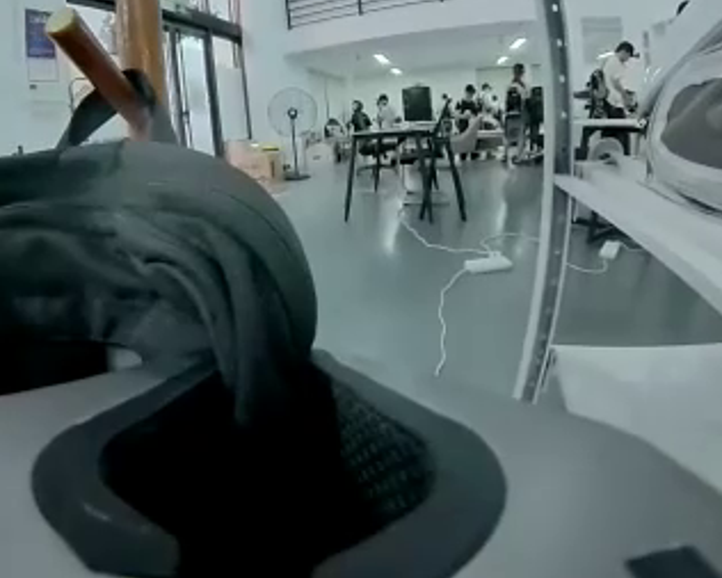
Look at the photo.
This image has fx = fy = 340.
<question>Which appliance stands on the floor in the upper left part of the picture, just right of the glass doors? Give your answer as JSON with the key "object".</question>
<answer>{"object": "fan"}</answer>
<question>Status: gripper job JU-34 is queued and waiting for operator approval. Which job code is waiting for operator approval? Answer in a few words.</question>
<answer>JU-34</answer>
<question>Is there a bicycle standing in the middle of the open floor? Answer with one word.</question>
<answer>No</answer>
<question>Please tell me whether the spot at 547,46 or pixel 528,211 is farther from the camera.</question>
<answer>Pixel 528,211</answer>
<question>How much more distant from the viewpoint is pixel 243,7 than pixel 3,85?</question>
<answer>About 2.71 metres</answer>
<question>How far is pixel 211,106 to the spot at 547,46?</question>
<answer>About 5.13 metres</answer>
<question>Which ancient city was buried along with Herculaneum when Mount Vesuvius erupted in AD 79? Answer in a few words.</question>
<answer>Pompeii</answer>
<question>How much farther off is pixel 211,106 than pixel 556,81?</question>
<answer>About 3.81 metres</answer>
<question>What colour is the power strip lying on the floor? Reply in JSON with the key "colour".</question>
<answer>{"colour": "white"}</answer>
